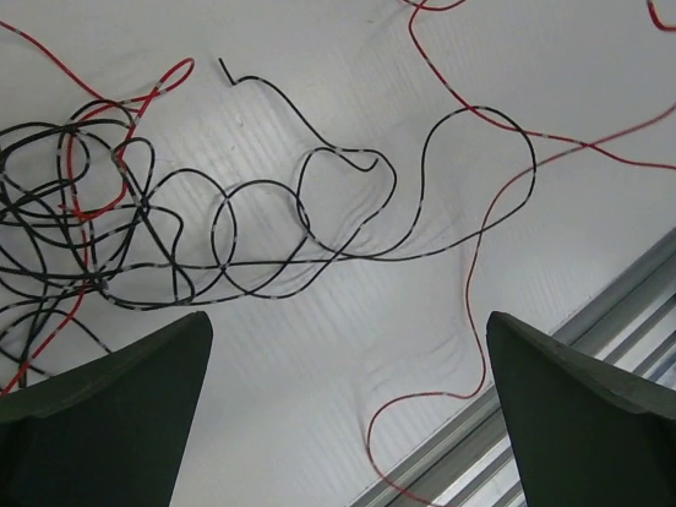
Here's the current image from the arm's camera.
**Of the surface at x=510, y=413 and the surface at x=274, y=137, is the latter farther from the camera? Return a boolean.**
true

**How far is the surface at x=372, y=292 from where the picture was taken? Roughly is fine.**
around 261 millimeters

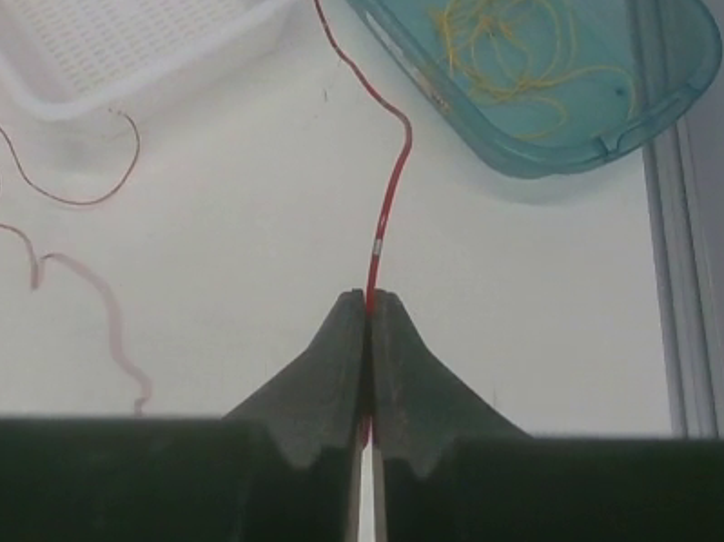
**Of the surface at x=40, y=504 and the surface at x=124, y=118, is the latter farther from the camera? Return a boolean.**
true

**How far is the surface at x=635, y=356 from where the picture was taken? Roughly is fine.**
around 565 millimeters

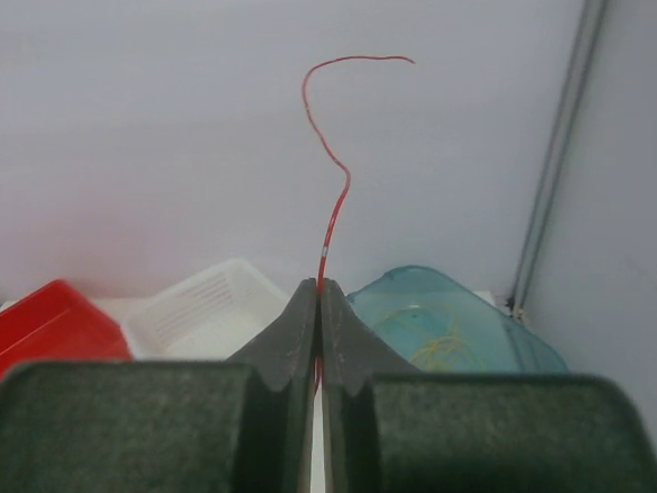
**Of the surface at x=471, y=84 and the surface at x=115, y=342, is the latter farther from the camera? Return a boolean.**
true

**How far is the surface at x=354, y=241 from where the picture was taken? Roughly is fine.**
around 856 millimeters

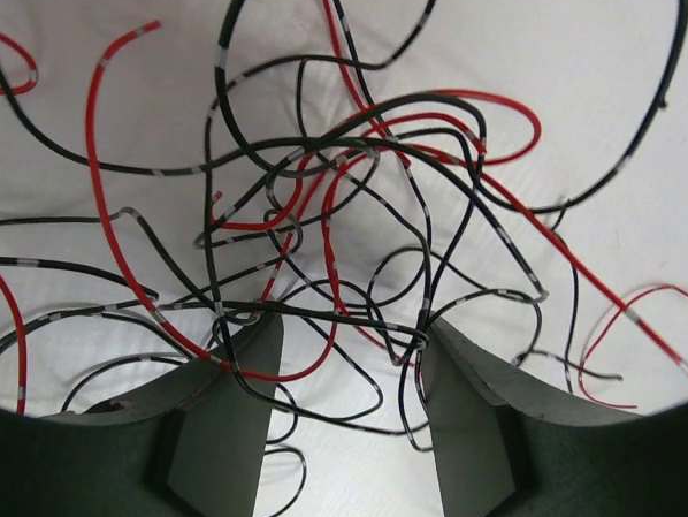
**Of the surface at x=343, y=197 and the surface at x=549, y=264, is the latter farther from the camera? Return a boolean.**
true

**How far is the surface at x=91, y=220 from where the picture was taken? Roughly is fine.**
around 118 millimeters

